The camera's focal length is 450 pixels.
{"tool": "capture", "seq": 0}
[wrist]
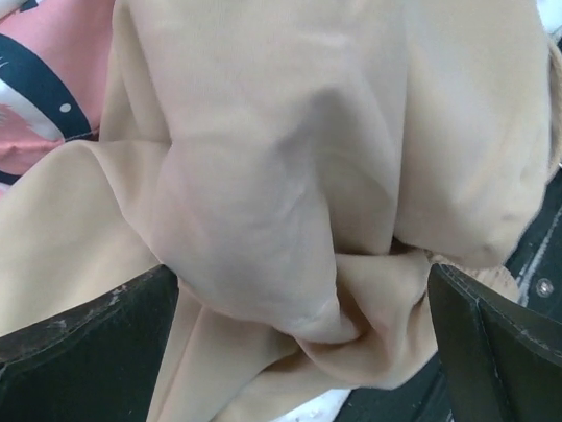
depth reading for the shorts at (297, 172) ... 12 cm.
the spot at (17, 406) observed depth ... 7 cm.
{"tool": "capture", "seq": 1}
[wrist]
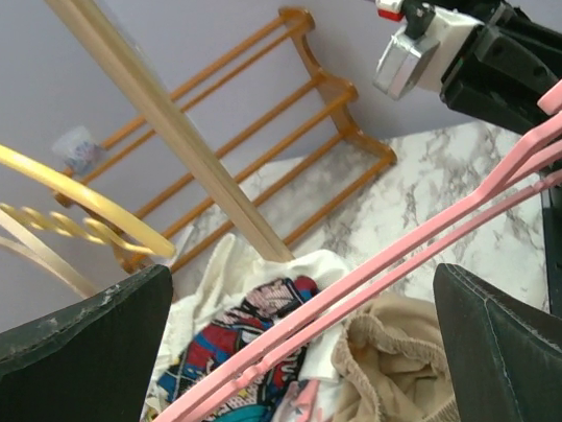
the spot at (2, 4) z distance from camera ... 72 cm.
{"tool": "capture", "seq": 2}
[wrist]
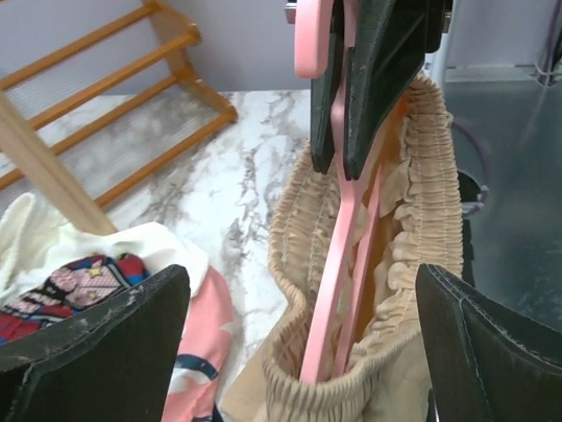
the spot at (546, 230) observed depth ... 58 cm.
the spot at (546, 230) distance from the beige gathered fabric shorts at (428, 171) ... 40 cm.
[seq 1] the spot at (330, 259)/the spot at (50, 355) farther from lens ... The spot at (330, 259).
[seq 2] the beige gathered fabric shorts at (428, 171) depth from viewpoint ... 28 cm.
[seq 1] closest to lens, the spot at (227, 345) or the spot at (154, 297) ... The spot at (154, 297).
